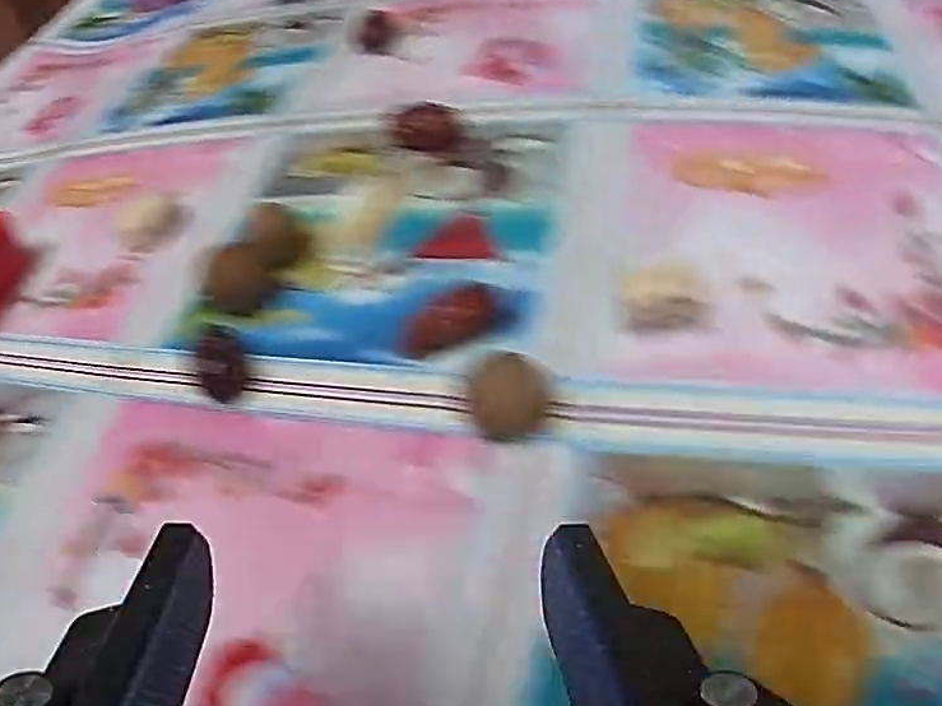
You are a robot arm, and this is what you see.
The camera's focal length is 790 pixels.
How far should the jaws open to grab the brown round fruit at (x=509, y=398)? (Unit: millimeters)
About 22 mm.
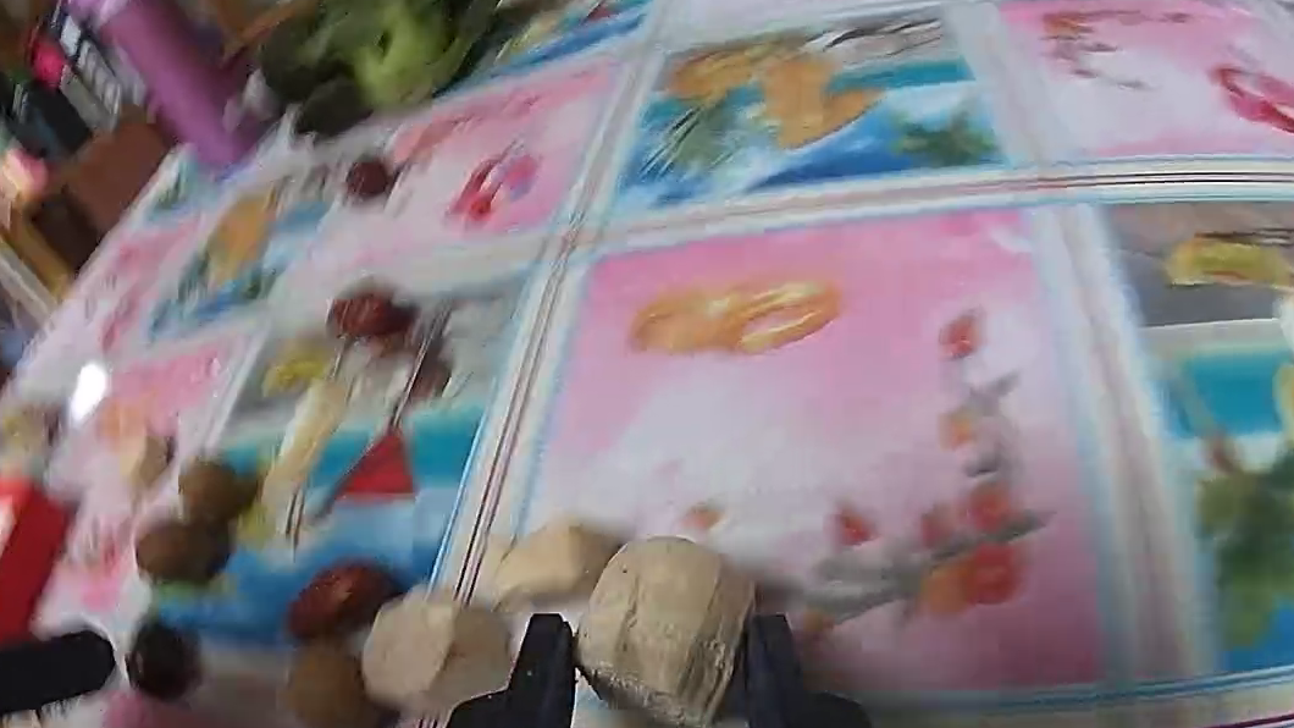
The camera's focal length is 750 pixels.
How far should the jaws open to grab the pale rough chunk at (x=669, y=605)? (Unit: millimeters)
About 25 mm.
